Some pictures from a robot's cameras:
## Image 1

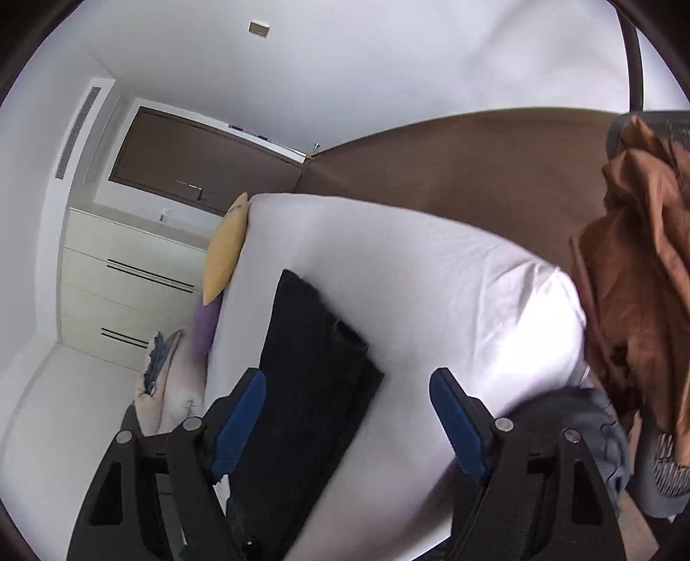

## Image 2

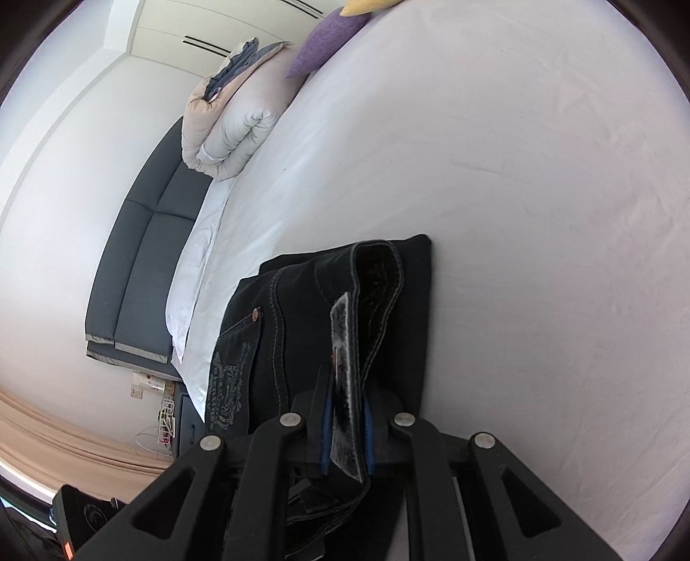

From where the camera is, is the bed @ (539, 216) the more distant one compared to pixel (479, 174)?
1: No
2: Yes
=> 1
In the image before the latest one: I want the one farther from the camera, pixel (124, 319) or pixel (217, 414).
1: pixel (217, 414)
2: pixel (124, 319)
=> 2
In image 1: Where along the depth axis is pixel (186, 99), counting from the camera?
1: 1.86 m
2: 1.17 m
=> 1
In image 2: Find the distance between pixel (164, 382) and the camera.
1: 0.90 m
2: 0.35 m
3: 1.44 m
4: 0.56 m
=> 3
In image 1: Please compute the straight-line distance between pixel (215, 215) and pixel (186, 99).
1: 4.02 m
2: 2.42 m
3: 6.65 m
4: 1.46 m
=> 4
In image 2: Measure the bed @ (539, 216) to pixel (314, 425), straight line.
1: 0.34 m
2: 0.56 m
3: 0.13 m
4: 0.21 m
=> 3
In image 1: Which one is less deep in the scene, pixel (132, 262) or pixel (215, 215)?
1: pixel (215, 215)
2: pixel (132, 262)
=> 2
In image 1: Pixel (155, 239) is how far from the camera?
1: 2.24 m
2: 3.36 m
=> 1
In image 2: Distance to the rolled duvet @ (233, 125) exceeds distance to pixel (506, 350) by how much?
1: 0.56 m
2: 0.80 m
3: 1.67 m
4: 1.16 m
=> 2
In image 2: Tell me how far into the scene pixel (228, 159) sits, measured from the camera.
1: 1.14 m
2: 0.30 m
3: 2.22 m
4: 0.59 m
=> 1
